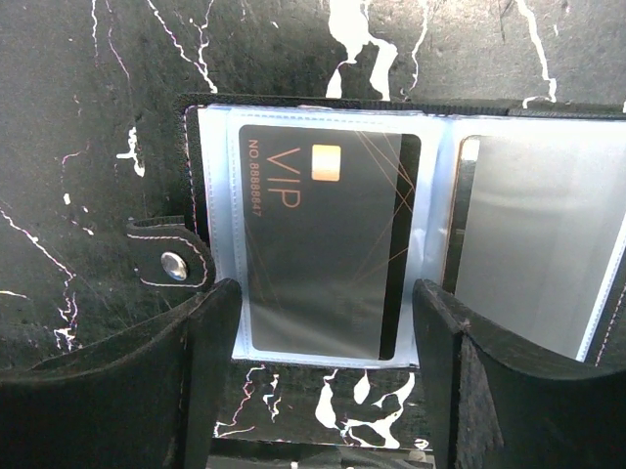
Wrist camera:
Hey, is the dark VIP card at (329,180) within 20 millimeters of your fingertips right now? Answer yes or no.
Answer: No.
